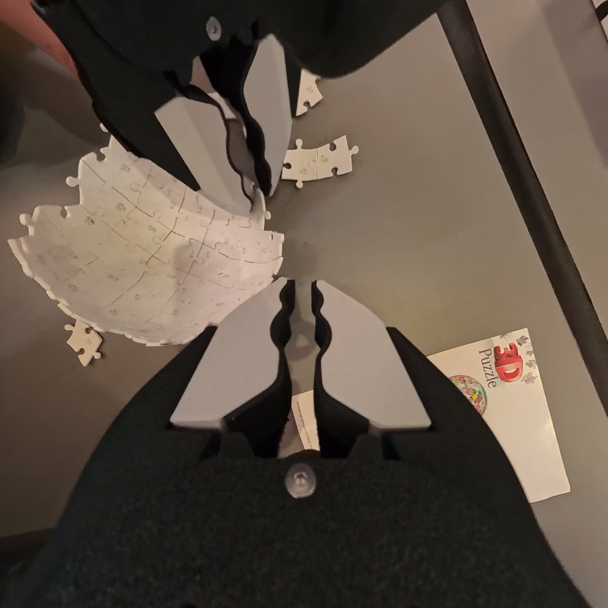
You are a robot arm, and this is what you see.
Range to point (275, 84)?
0.125 meters.
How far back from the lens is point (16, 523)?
0.235 meters.
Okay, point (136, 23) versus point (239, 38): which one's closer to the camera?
Point (136, 23).
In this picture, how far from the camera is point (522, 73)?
0.205 meters.
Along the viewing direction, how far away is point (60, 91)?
0.214 meters.
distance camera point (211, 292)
0.195 meters.
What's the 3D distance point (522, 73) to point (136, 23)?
0.279 meters.
